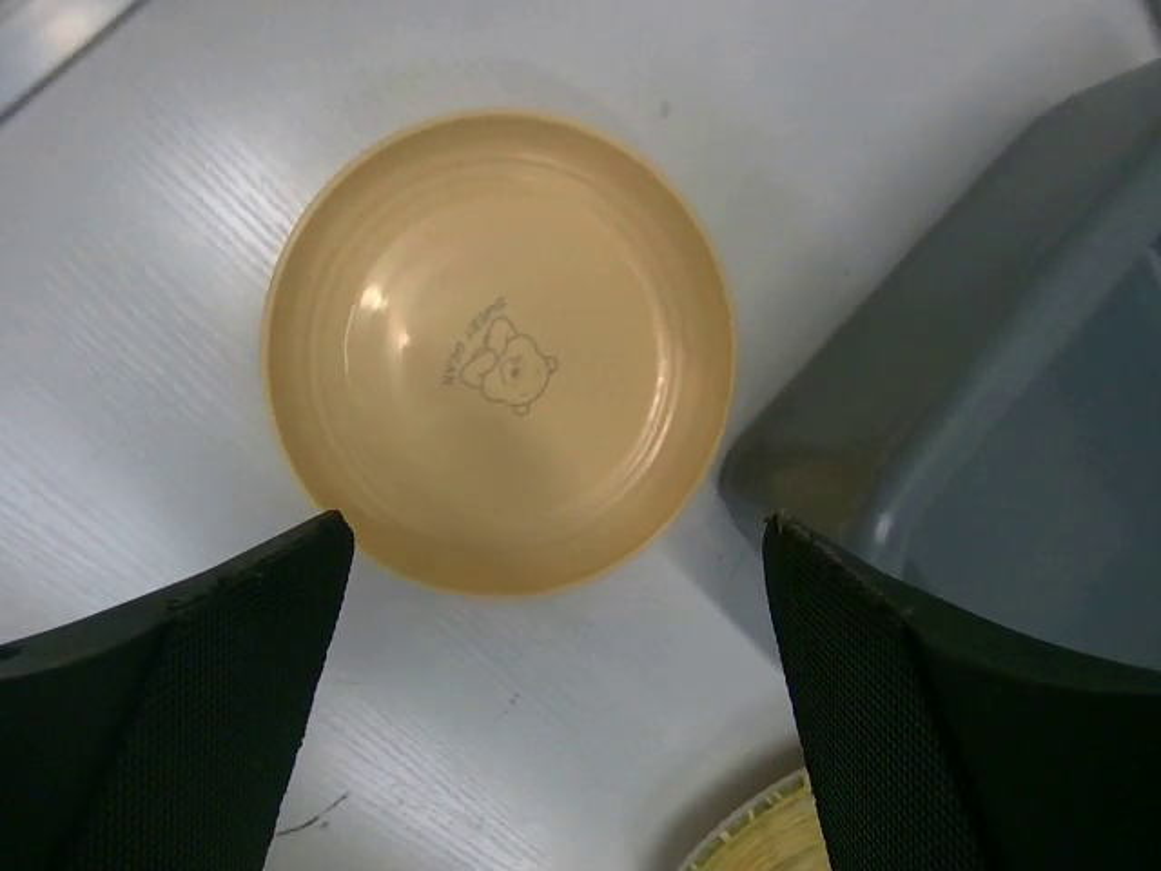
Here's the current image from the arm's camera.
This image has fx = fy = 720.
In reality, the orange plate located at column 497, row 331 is 19.5 centimetres wide.
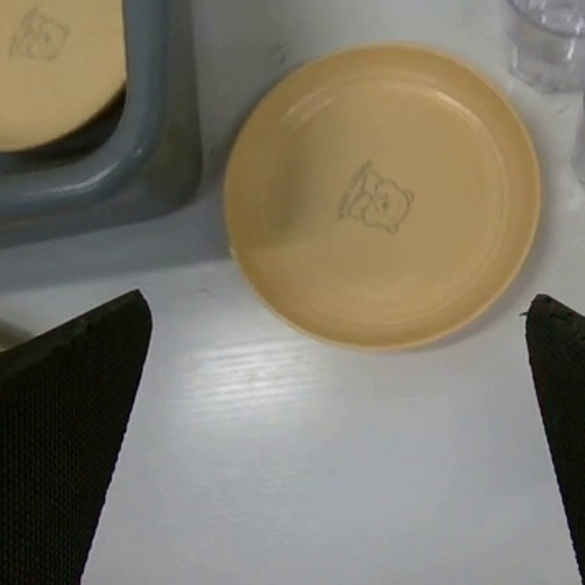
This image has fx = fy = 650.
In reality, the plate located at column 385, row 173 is 19.7 centimetres wide.
